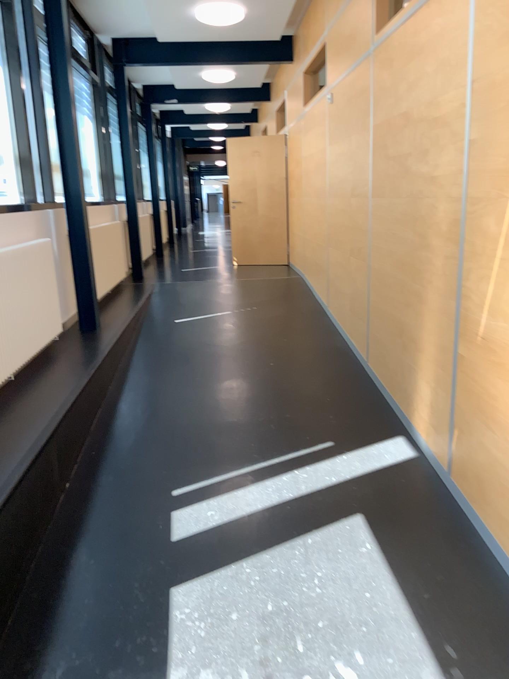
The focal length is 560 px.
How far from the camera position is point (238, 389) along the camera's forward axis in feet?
13.8

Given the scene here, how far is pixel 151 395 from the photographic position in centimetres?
417

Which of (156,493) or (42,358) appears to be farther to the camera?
(42,358)

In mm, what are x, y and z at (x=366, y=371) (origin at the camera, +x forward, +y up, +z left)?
(4496, -313, -896)

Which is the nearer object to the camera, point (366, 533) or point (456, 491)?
point (366, 533)

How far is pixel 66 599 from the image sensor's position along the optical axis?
2291mm

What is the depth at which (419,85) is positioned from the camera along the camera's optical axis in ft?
10.1

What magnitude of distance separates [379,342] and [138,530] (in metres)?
2.22

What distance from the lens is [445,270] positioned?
281 centimetres

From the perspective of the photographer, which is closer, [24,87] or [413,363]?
[413,363]

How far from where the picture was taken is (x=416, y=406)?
10.9 feet

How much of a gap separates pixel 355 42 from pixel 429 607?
13.0 ft

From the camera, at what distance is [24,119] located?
4.43 meters

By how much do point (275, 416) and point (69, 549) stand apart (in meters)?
1.63

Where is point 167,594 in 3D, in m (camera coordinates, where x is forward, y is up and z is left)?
(2.31, -1.07, 0.35)

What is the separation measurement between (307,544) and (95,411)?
1.84 metres

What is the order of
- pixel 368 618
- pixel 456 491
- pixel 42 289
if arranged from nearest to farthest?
1. pixel 368 618
2. pixel 456 491
3. pixel 42 289

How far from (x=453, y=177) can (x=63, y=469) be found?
2449 millimetres

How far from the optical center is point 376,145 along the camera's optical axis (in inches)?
154

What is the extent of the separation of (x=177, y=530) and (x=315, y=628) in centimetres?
85

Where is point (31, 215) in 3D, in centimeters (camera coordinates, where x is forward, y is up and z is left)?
(431, 89, 169)

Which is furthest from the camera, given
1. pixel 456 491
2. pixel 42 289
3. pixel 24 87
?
pixel 24 87

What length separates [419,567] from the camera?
7.85 feet
